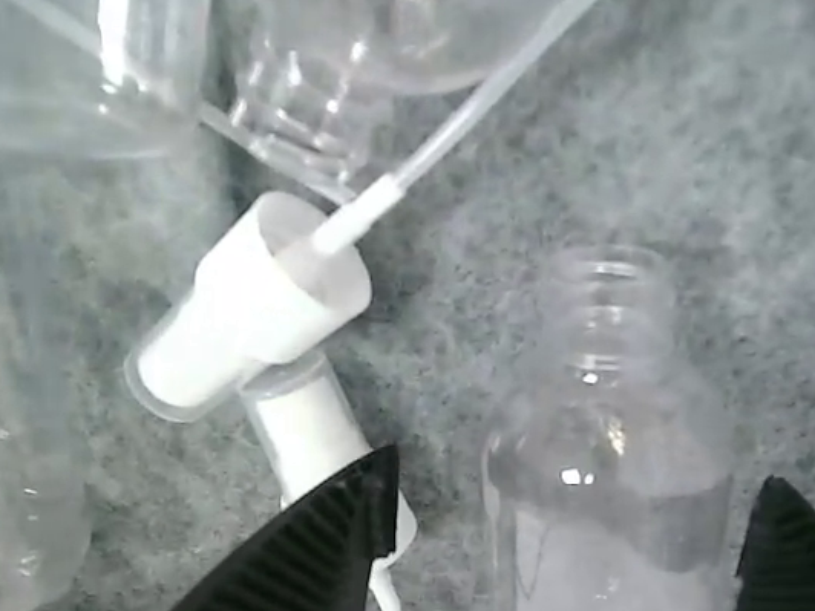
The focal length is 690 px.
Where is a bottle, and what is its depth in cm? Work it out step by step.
Location: (605, 454)
Opposite edges: (484, 487), (728, 487)
Size in pixels = 728 - 484 = 244 px
Real size ≈ 4.9 cm
Distance = focal length · real size / size in pixels = 690 · 4.9 / 244 = 13.9 cm
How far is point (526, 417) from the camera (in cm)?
13.7
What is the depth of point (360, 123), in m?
0.11
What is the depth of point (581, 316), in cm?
12.7
